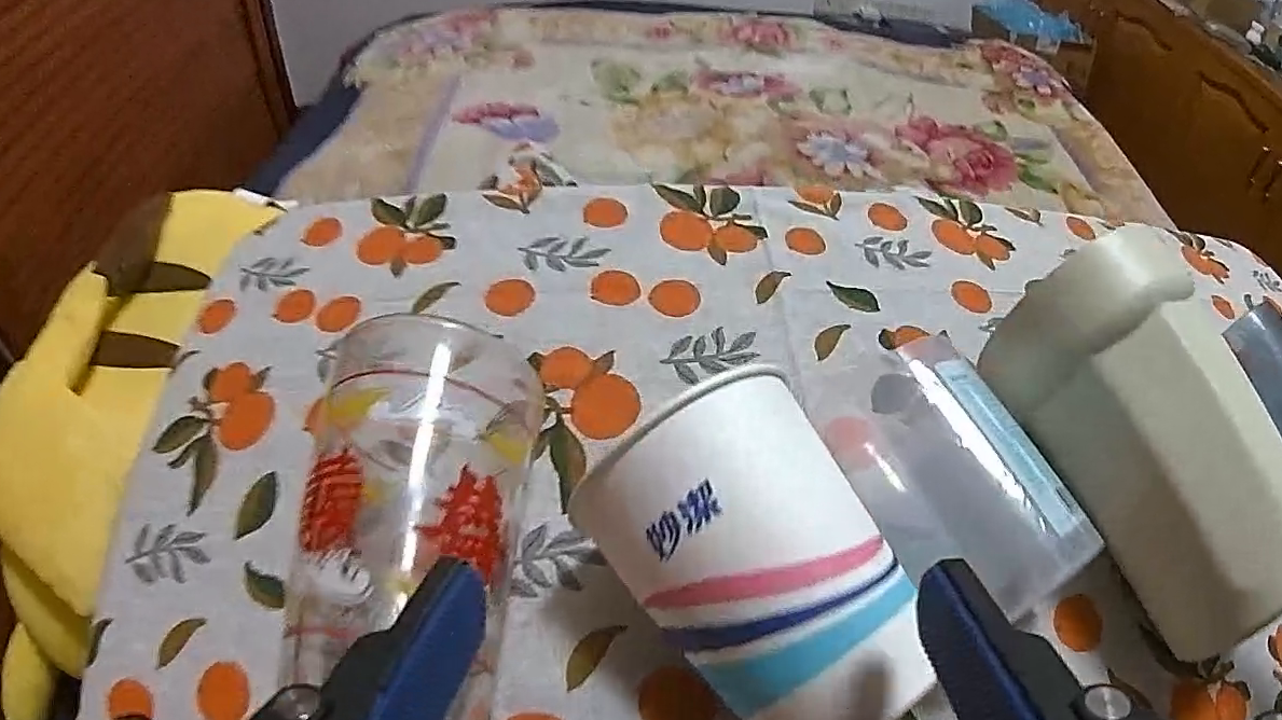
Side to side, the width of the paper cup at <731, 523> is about 5.4 cm.
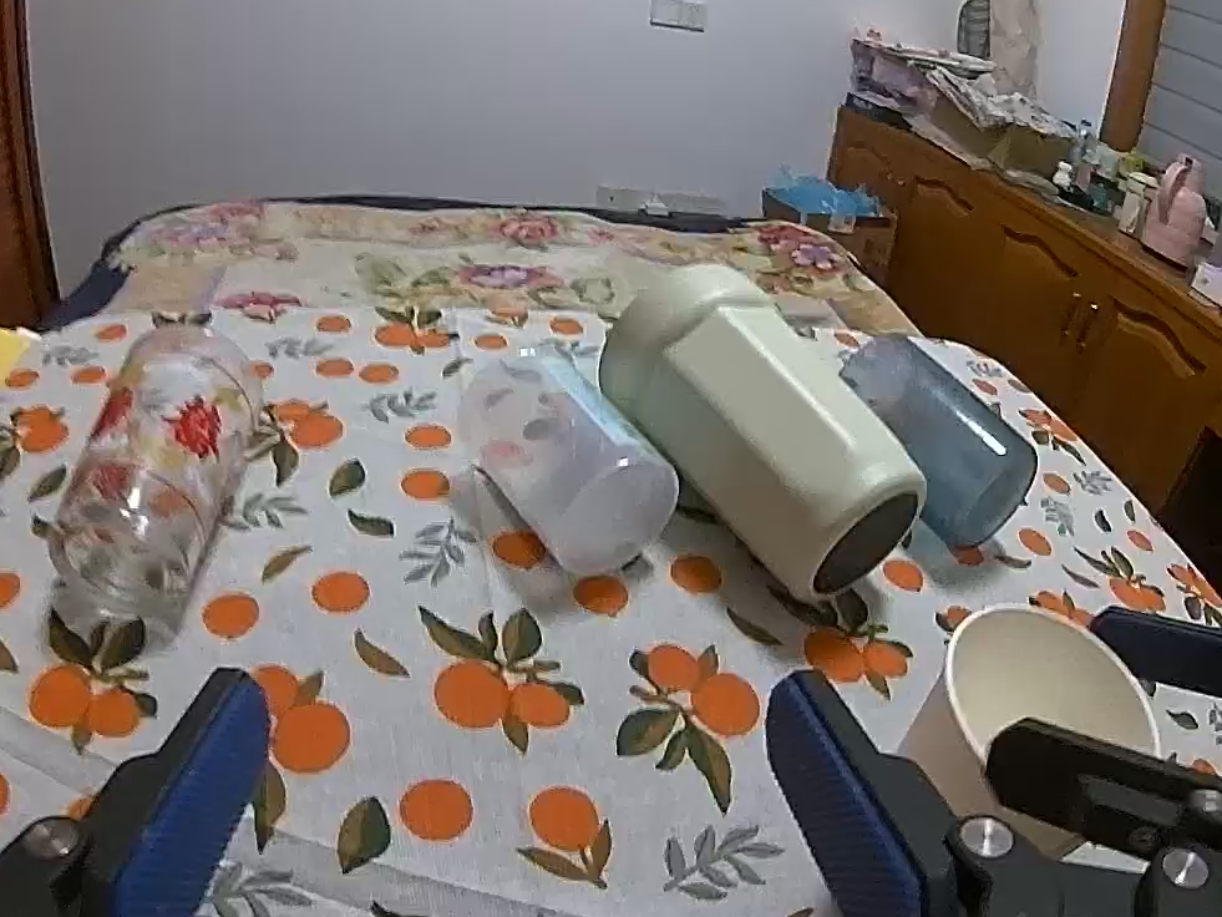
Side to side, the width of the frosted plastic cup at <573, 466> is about 5.3 cm.
